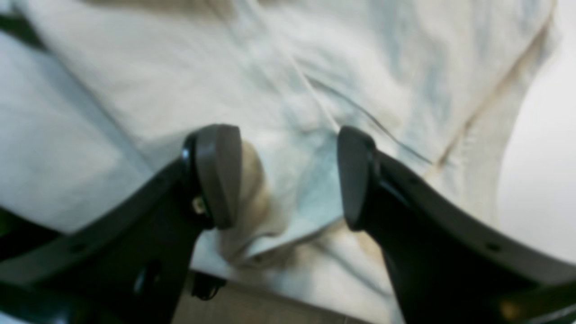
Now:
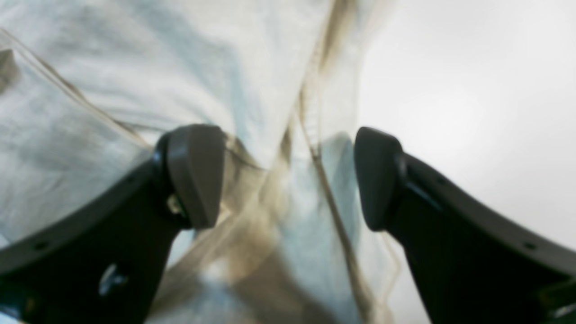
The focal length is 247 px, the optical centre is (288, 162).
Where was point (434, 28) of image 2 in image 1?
out of view
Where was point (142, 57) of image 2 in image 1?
out of view
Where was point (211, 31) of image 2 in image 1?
out of view
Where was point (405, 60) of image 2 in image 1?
out of view
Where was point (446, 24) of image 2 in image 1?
out of view
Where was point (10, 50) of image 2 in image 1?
out of view
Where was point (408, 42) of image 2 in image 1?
out of view
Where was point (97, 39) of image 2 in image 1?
out of view
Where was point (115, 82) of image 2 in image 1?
out of view
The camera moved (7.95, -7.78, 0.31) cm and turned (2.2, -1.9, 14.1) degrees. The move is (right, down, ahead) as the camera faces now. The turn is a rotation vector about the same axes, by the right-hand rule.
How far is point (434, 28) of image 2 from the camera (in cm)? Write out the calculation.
Match in image 1: out of view, so can't triangulate
Depth ≈ 12.1 cm
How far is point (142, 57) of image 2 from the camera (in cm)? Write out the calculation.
Match in image 1: out of view, so can't triangulate
Depth ≈ 10.6 cm
